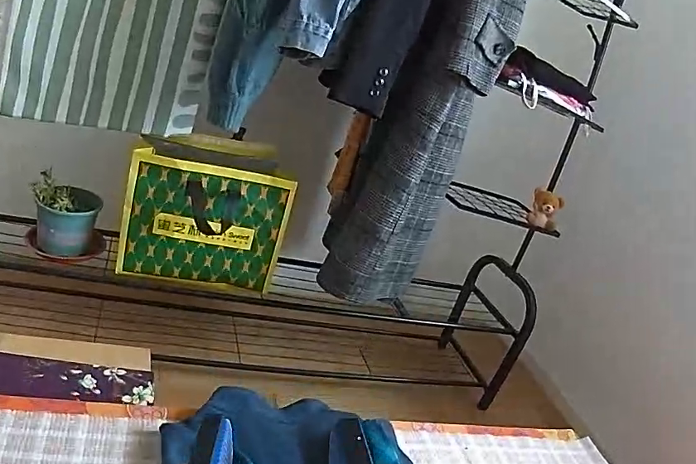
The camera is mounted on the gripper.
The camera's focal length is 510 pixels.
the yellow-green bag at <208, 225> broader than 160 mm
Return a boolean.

true

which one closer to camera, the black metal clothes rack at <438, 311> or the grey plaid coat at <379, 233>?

The grey plaid coat sits closer.

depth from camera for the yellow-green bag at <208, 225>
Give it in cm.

Close to 100.3 cm.

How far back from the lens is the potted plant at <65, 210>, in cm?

About 99.1 cm from the camera.

